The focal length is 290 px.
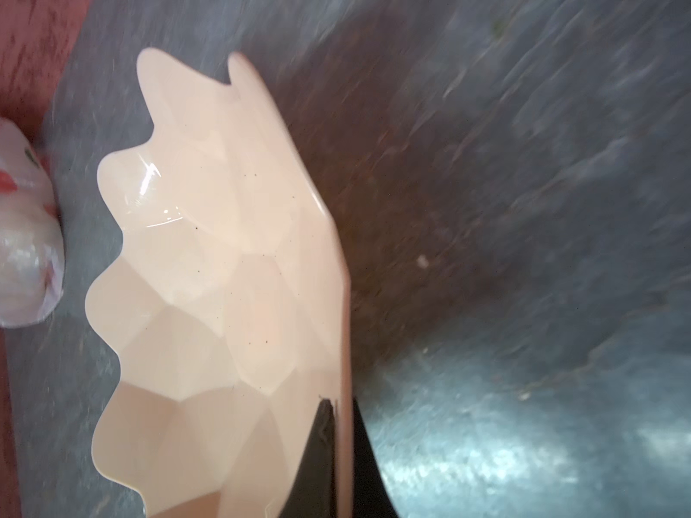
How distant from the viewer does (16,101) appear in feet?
1.389

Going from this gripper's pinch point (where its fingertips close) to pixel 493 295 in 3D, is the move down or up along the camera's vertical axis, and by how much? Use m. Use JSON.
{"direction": "up", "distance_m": 0.033}

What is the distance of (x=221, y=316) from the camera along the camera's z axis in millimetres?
200

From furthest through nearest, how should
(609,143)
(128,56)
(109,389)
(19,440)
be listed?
(19,440)
(109,389)
(128,56)
(609,143)

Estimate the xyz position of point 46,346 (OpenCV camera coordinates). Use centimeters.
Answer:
(-46.3, 12.6, 43.4)

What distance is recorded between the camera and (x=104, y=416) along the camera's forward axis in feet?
0.611

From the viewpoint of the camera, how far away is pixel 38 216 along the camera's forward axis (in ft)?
1.206

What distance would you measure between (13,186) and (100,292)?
12.89 inches

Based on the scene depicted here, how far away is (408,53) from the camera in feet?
0.472

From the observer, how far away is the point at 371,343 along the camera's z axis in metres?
0.157

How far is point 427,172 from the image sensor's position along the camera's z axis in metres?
0.141

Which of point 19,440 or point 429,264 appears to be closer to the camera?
point 429,264

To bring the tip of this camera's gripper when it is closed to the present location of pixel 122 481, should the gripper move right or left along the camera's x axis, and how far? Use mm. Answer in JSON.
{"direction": "left", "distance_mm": 126}

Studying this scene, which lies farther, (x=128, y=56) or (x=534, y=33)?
(x=128, y=56)

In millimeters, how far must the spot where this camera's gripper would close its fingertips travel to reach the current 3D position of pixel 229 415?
117

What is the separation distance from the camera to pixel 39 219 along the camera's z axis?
1.205 feet

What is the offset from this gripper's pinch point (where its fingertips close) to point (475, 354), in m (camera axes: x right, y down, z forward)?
(0.062, -0.009, 0.037)

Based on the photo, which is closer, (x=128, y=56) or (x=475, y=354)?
(x=475, y=354)

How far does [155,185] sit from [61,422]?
0.436 meters

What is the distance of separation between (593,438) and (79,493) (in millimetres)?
552

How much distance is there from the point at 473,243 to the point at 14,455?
36.08 inches

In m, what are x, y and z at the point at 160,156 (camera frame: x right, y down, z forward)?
(-0.120, -0.062, 0.183)

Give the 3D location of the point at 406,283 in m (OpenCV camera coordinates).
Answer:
(0.030, 0.011, 0.147)

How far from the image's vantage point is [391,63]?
149 mm

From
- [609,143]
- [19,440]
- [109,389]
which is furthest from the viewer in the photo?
[19,440]

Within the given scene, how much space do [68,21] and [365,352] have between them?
55.4 centimetres

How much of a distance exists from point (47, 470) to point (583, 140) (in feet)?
2.369
